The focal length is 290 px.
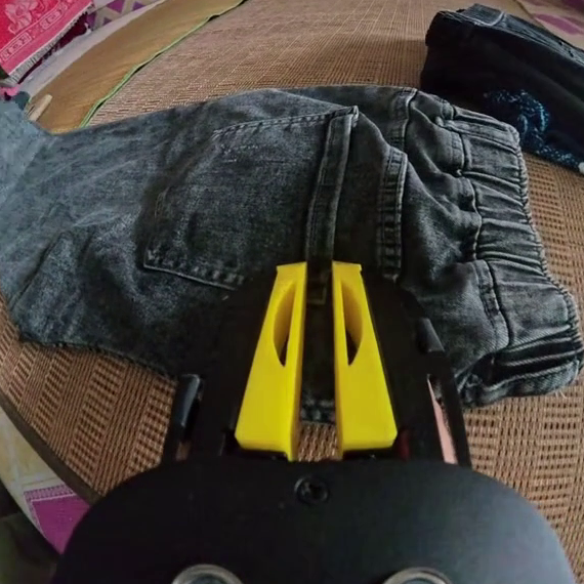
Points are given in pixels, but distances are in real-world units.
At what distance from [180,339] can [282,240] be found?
14.1 centimetres

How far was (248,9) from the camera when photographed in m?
0.749

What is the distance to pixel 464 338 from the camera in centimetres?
18.4

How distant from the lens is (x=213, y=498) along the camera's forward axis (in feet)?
0.297

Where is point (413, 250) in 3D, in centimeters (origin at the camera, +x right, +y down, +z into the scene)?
(9.9, -3.3, 22.1)

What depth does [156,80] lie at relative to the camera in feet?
1.806

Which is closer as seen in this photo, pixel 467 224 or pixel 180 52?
pixel 467 224

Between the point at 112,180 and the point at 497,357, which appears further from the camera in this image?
the point at 112,180

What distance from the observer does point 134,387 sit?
27.8 centimetres

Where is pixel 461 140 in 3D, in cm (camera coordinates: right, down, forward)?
(18.3, -16.2, 25.1)

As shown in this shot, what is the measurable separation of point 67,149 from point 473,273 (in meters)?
0.728

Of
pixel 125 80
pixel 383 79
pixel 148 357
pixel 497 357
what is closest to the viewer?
pixel 497 357

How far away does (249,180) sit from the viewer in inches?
11.97

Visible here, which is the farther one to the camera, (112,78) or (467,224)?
(112,78)

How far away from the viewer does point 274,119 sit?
334 mm

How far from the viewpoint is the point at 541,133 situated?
26.4 centimetres

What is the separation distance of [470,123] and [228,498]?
0.392 metres

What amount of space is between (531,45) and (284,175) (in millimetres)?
429

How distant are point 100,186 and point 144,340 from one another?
0.271 m

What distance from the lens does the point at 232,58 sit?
52.0 centimetres

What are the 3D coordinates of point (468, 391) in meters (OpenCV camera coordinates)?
(0.130, 0.078, 0.186)

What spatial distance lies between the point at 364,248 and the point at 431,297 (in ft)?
0.240

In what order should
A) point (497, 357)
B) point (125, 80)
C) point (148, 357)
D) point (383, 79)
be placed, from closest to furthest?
point (497, 357) < point (148, 357) < point (383, 79) < point (125, 80)
